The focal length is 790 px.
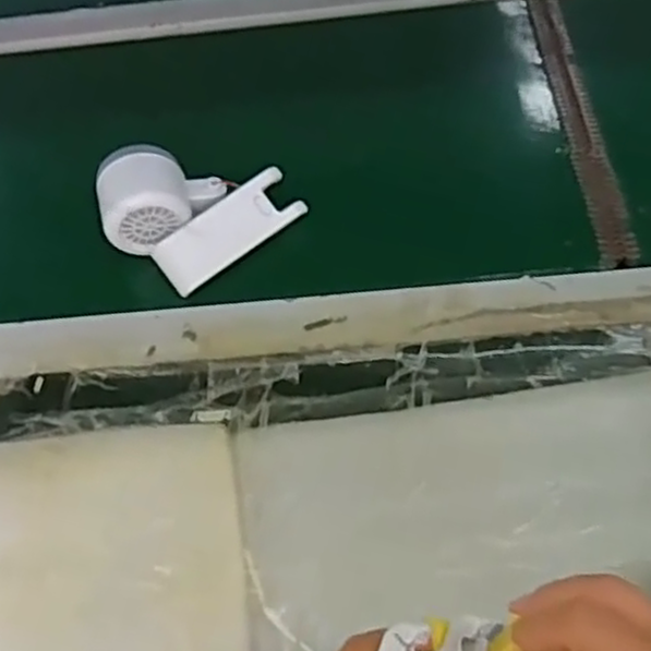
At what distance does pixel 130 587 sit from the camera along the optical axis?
1.358 ft

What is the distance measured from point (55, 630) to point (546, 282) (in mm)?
336

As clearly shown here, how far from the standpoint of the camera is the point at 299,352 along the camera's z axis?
489 mm

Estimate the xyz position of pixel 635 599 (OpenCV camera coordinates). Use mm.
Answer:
(115, 101, 299)

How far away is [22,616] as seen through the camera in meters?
0.410

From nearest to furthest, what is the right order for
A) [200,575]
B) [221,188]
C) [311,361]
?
[200,575] < [311,361] < [221,188]

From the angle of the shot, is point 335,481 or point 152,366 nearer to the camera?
point 335,481

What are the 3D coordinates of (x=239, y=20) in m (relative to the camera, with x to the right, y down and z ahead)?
(-0.078, -0.275, 0.696)

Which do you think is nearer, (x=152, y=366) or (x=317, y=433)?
(x=317, y=433)

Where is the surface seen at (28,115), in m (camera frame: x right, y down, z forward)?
(-0.281, -0.200, 0.747)

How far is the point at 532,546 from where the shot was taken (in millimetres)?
415

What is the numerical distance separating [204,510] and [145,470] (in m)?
0.042

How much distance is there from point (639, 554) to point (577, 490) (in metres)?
0.043

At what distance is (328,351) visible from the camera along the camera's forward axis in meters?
0.486

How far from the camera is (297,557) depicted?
0.416 metres

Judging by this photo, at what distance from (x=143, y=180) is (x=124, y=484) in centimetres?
20.1

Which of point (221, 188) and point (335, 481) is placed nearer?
point (335, 481)

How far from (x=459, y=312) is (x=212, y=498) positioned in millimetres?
183

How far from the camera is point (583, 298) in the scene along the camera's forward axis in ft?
1.584

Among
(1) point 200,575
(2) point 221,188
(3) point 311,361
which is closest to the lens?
(1) point 200,575

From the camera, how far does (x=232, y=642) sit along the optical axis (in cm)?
39.6

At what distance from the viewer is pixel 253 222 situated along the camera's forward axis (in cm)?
53.2

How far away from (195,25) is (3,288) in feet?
0.986
